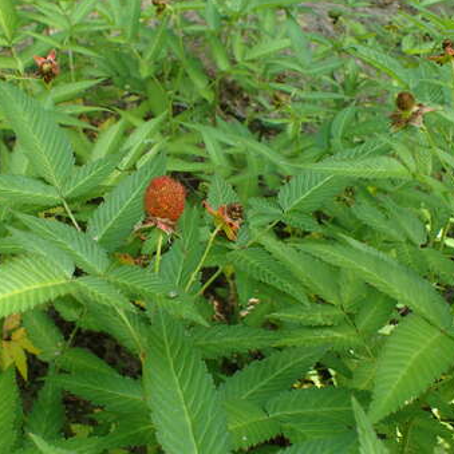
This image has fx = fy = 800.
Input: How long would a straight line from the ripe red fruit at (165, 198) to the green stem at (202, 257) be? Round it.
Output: 4 centimeters
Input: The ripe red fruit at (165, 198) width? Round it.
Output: 2 centimeters
